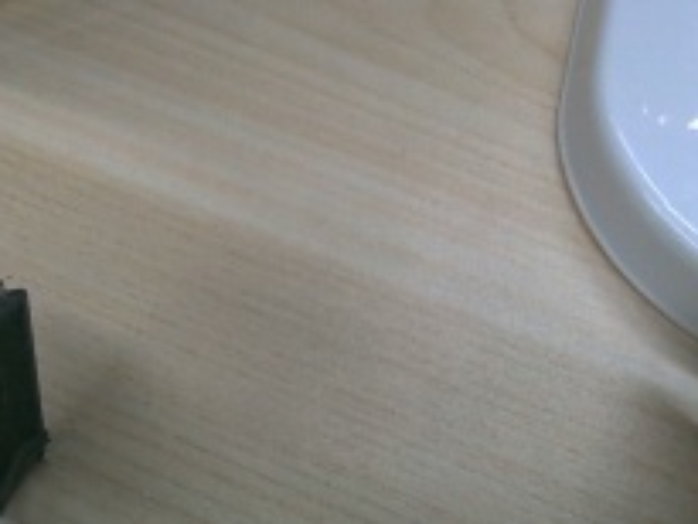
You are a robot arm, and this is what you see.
[request] Between pixel (641, 416) and pixel (32, 25), which is further from where the shot was taken?
[reply] Pixel (32, 25).
[request] Camera distance of pixel (274, 437)?
[reply] About 3.9 inches.
[request] Camera distance of pixel (226, 267)?
[reply] About 4.3 inches.
[request] What distance separates pixel (308, 433) from the camera?
[reply] About 3.9 inches.
[request] Depth reading at pixel (509, 518)?
[reply] About 3.7 inches.
